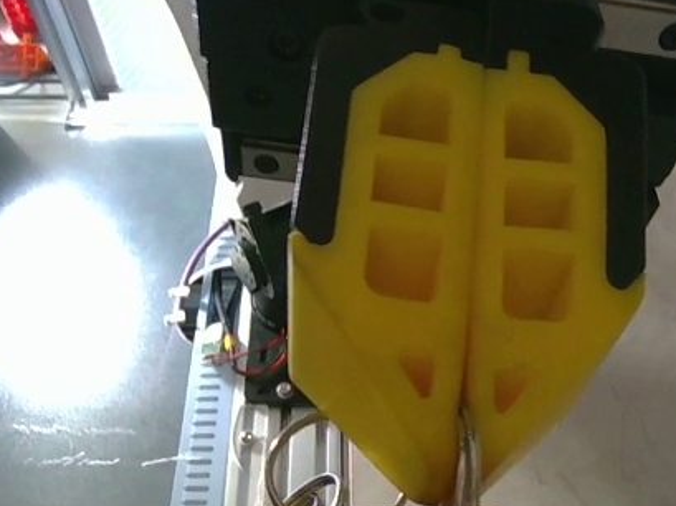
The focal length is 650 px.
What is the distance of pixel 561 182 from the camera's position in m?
0.09

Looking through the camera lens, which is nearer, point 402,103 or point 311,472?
point 402,103

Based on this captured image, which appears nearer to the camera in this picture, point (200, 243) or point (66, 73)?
point (200, 243)

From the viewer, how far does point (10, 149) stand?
0.74 metres

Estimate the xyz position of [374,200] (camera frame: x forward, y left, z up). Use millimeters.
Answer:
(92, -5, 7)

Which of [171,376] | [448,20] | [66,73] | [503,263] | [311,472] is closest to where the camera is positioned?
[503,263]

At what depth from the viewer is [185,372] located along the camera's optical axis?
56.2 cm

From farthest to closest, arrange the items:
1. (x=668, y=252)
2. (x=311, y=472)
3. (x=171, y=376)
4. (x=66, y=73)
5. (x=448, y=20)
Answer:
(x=66, y=73) > (x=668, y=252) > (x=171, y=376) > (x=311, y=472) > (x=448, y=20)

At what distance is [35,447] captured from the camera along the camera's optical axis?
20.49 inches

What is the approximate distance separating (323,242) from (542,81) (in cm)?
4.4

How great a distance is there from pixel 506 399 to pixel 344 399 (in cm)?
2.3

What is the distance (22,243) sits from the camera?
65.3 cm

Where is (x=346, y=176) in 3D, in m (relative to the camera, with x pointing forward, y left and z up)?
(0.093, -0.001, 0.011)

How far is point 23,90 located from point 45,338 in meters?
0.36

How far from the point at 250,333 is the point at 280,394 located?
0.07 meters

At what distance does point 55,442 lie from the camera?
0.52 metres

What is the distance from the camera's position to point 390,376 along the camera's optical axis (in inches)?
3.32

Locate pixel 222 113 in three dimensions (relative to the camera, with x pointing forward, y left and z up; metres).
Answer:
(0.138, 0.024, 0.029)

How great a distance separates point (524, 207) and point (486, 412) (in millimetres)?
31

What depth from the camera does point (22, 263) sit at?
637 mm

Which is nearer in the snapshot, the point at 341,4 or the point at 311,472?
the point at 341,4

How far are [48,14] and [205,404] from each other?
44.2cm

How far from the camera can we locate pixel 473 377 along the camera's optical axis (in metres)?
0.08
